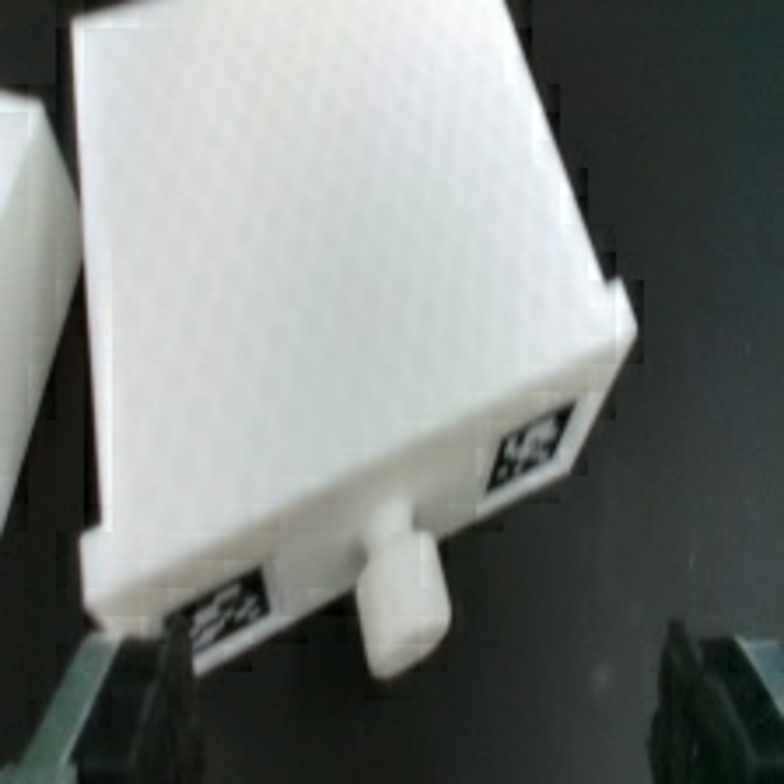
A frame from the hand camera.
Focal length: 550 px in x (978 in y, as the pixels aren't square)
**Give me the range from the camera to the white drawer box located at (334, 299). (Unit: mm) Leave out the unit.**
118

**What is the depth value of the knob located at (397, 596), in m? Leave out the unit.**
0.118

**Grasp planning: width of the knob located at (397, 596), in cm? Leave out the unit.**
2.0

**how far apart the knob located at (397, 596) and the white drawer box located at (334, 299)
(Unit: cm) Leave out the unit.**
3.8

